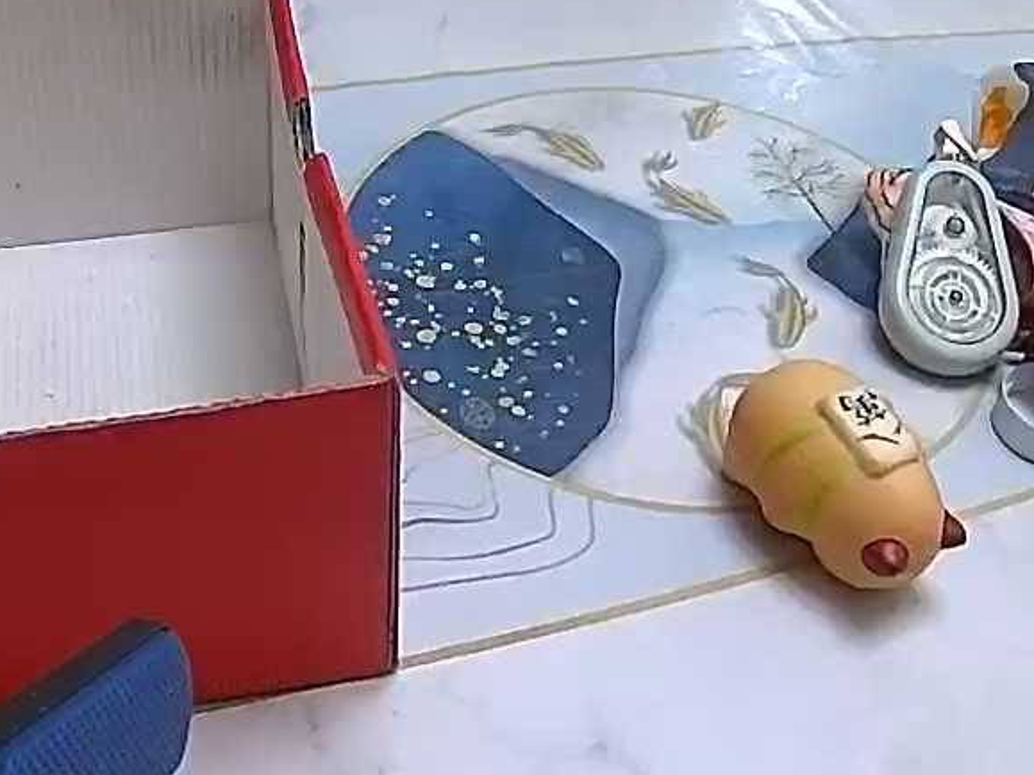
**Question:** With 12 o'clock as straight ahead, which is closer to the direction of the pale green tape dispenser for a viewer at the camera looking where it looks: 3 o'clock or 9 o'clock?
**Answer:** 3 o'clock

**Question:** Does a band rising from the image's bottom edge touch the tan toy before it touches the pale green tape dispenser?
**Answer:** yes

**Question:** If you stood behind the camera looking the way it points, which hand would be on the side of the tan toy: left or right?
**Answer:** right

